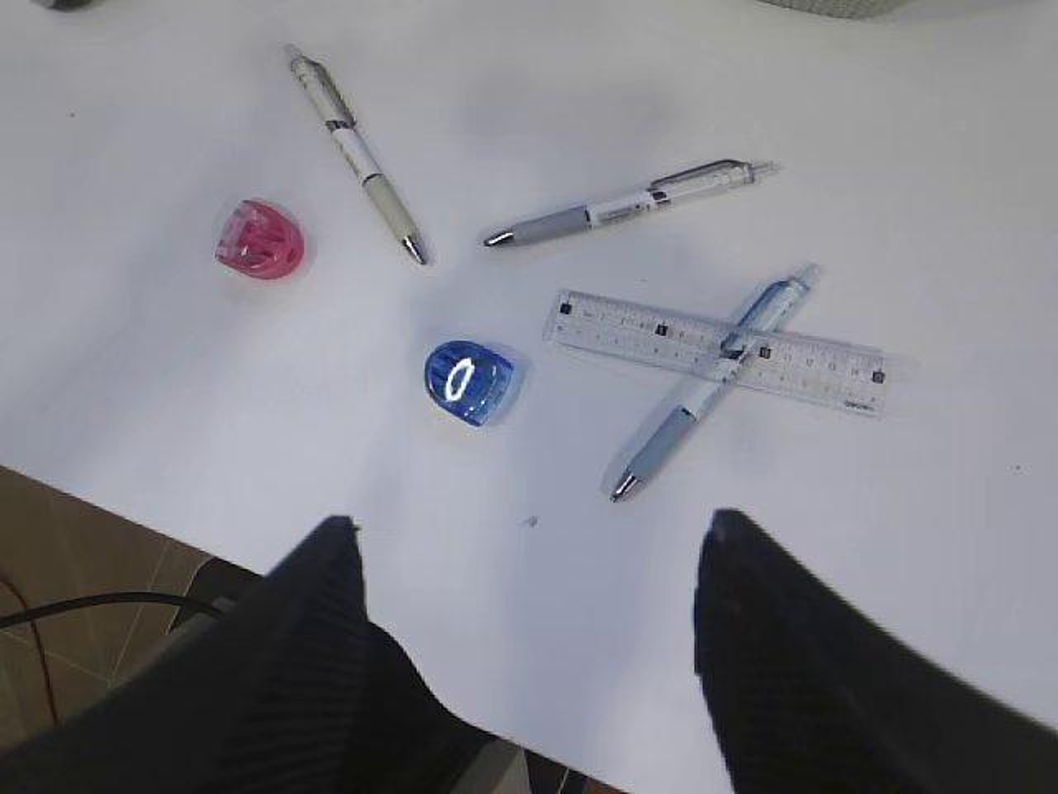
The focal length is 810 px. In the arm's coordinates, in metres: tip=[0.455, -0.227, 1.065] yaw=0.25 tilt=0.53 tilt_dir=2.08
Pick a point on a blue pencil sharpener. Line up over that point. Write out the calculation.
Blue pencil sharpener: at (468, 376)
Where the gripper would land: (599, 463)
Error right in the picture ≈ -0.062 m
Error up in the picture ≈ 0.043 m
Picture right, in the arm's axes = (cos(yaw), sin(yaw)) = (cos(0.25), sin(0.25)) = (0.969, 0.247)
Picture up, in the arm's axes = (-sin(yaw), cos(yaw)) = (-0.247, 0.969)
Move = error right * picture right + error up * picture up = -0.062 * (0.969, 0.247) + 0.043 * (-0.247, 0.969) = (-0.071, 0.026) m
Target = tip + move = (0.455, -0.227) + (-0.071, 0.026) = (0.384, -0.201) m
Length of the move = sqrt((-0.071)^2 + 0.026^2) = 0.076 m
Lined up before the move (within 0.02 m)? 0.076 >= 0.02, so no
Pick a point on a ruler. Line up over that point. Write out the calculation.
Ruler: at (843, 376)
Where the gripper would land: (599, 463)
Error right in the picture ≈ 0.115 m
Error up in the picture ≈ 0.041 m
Picture right, in the arm's axes = (cos(yaw), sin(yaw)) = (cos(0.25), sin(0.25)) = (0.969, 0.247)
Picture up, in the arm's axes = (-sin(yaw), cos(yaw)) = (-0.247, 0.969)
Move = error right * picture right + error up * picture up = 0.115 * (0.969, 0.247) + 0.041 * (-0.247, 0.969) = (0.101, 0.068) m
Target = tip + move = (0.455, -0.227) + (0.101, 0.068) = (0.556, -0.159) m
Length of the move = sqrt(0.101^2 + 0.068^2) = 0.122 m
Lined up before the move (within 0.02 m)? 0.122 >= 0.02, so no
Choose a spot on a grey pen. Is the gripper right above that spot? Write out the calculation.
Grey pen: at (309, 73)
Where the gripper would land: (599, 463)
Error right in the picture ≈ -0.155 m
Error up in the picture ≈ 0.210 m
Picture right, in the arm's axes = (cos(yaw), sin(yaw)) = (cos(0.25), sin(0.25)) = (0.969, 0.247)
Picture up, in the arm's axes = (-sin(yaw), cos(yaw)) = (-0.247, 0.969)
Move = error right * picture right + error up * picture up = -0.155 * (0.969, 0.247) + 0.210 * (-0.247, 0.969) = (-0.202, 0.165) m
Target = tip + move = (0.455, -0.227) + (-0.202, 0.165) = (0.253, -0.062) m
Length of the move = sqrt((-0.202)^2 + 0.165^2) = 0.261 m
Lined up (within 0.02 m)? 0.261 >= 0.02, so no
